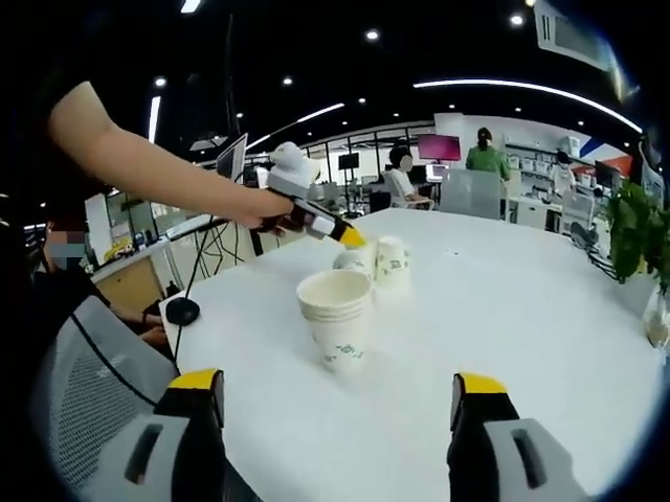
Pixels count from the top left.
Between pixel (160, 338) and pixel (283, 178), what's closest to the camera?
pixel (283, 178)
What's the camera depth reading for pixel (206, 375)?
about 3.3 in
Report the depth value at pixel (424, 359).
about 9.1 in
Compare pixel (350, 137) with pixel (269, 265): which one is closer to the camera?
pixel (269, 265)
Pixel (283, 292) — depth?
about 16.9 in
